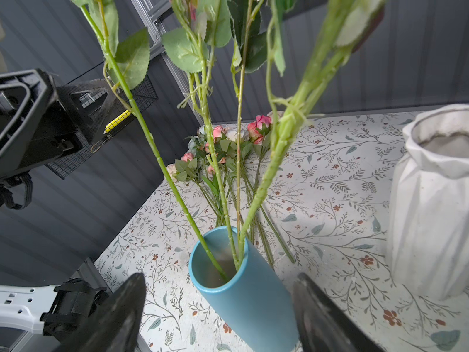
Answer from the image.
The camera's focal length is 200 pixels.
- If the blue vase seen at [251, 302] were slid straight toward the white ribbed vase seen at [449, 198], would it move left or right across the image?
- Right
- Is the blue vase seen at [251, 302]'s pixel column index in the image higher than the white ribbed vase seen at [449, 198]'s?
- No
